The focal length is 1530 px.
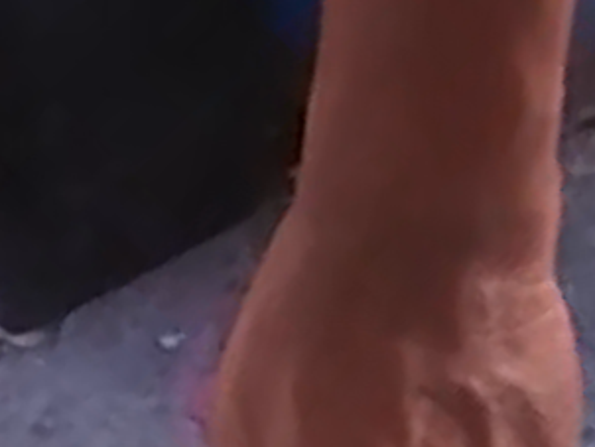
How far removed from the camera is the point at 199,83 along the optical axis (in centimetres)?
103.0

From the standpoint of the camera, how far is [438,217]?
0.341 meters

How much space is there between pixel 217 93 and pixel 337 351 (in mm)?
704

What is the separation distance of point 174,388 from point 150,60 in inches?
9.19

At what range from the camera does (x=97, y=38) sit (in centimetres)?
96.2

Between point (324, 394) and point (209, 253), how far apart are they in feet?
2.623

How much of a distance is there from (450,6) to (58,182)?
2.240 ft

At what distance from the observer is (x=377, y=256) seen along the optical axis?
348 mm

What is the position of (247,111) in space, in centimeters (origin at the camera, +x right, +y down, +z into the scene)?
(-3.5, -7.8, 105.2)

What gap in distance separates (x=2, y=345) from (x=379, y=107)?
0.784 metres

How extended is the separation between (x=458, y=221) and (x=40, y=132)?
66.5 centimetres

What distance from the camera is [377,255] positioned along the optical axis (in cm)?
34.8

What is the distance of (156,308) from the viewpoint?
1110 millimetres

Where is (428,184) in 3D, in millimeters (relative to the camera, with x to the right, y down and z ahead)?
(29, -9, 341)

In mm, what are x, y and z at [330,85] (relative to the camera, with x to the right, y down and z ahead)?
(8, -32, 354)

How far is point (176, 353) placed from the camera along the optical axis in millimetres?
1094

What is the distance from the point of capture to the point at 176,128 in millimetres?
1031

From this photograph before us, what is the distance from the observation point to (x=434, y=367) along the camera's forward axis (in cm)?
34.2
